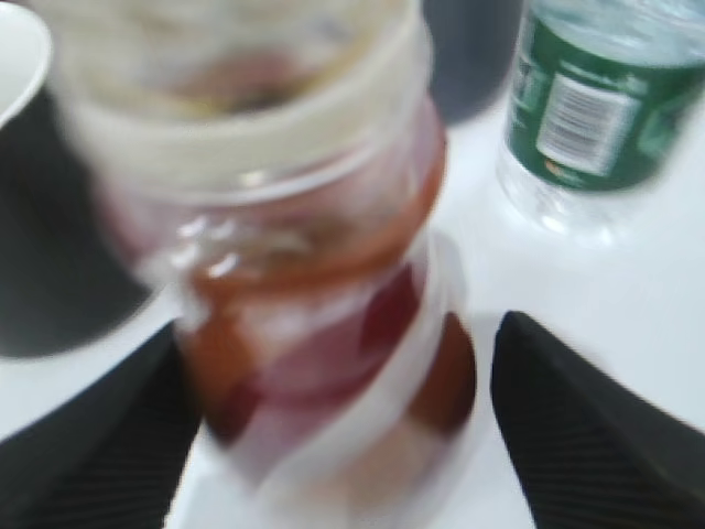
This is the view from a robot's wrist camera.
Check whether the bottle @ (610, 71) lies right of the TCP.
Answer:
Yes.
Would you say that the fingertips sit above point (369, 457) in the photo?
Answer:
Yes.
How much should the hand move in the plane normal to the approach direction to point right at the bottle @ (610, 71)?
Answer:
7.0cm to the right, 5.5cm up.
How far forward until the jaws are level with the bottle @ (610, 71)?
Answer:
4.8cm.
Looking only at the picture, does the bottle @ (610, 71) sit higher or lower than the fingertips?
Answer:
Higher.
